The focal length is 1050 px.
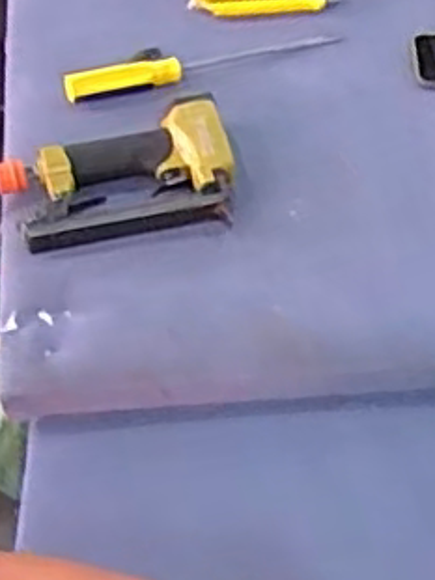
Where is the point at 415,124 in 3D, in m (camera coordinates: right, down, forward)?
(0.192, -0.161, 1.015)

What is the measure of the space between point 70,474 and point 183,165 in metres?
0.29

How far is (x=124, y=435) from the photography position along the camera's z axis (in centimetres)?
86.2

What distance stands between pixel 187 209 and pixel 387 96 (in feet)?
0.81

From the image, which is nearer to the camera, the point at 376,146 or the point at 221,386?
the point at 221,386

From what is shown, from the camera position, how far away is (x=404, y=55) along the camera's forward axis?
1.06 meters

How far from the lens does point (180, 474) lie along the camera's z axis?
0.88m

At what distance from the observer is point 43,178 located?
0.95 m

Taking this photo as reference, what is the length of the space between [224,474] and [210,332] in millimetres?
120

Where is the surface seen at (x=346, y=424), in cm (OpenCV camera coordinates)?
(10.6, 11.1, 87.0)

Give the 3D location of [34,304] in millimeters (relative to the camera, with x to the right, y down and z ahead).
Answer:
(-157, 13, 893)

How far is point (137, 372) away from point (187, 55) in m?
0.38

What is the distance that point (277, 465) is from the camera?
87.9 centimetres

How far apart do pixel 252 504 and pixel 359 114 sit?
1.272 feet

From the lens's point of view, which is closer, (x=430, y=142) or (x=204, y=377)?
(x=204, y=377)

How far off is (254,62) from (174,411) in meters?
0.40

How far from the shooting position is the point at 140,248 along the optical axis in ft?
3.02

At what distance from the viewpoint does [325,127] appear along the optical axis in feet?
3.25

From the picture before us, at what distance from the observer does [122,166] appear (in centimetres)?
96.1

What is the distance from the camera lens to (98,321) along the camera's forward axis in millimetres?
884
